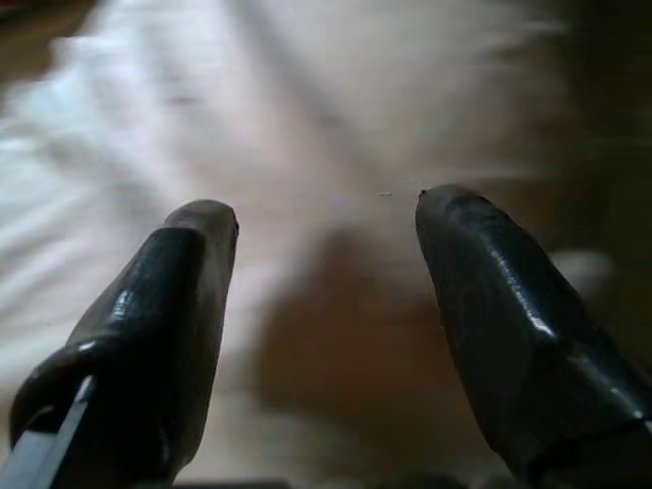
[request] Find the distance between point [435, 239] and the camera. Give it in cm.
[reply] 9.0 cm
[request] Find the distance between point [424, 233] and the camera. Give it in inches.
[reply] 3.8 in
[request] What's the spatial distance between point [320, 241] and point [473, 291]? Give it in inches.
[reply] 2.3 in
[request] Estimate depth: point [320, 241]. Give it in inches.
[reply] 4.8 in
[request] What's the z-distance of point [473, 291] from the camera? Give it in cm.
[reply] 7.1 cm
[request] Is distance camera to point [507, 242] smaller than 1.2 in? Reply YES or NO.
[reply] NO
